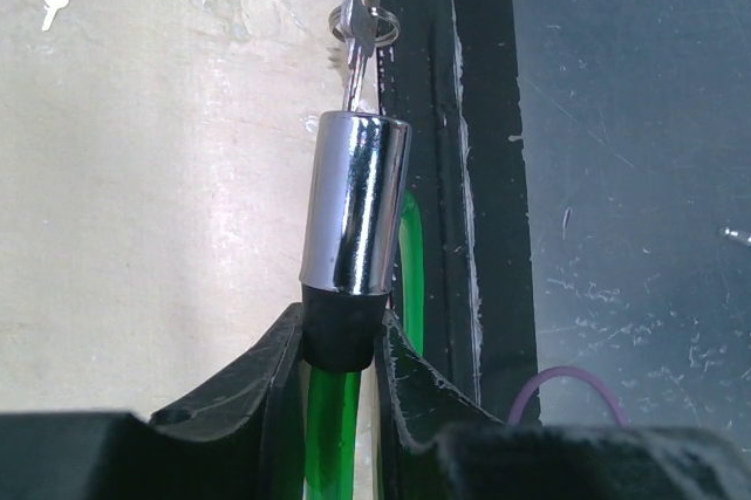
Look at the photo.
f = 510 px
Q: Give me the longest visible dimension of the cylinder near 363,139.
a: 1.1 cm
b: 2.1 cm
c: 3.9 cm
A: c
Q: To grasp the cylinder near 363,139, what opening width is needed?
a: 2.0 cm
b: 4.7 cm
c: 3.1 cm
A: a
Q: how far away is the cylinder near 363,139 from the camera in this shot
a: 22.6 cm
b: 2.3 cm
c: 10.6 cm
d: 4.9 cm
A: c
